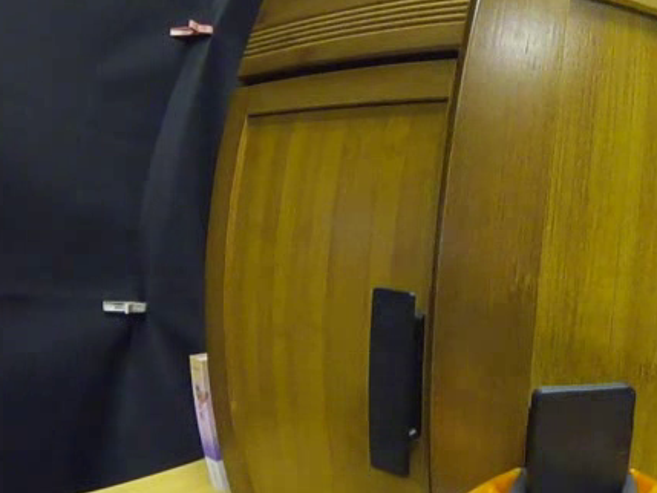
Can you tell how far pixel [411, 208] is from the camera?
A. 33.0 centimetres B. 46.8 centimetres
A.
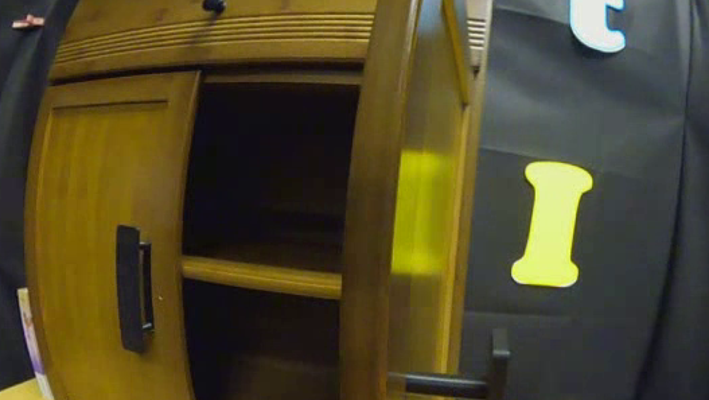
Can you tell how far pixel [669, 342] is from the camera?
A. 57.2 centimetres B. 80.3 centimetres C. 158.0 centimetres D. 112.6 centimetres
B.
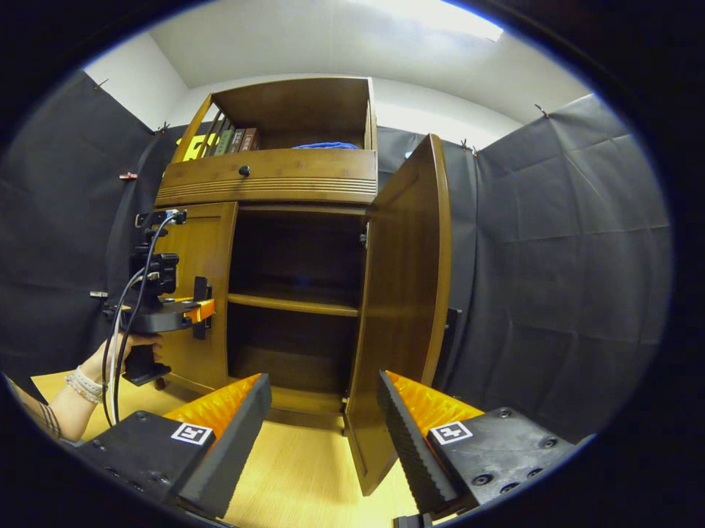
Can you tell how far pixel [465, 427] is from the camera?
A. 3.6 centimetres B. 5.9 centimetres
B.
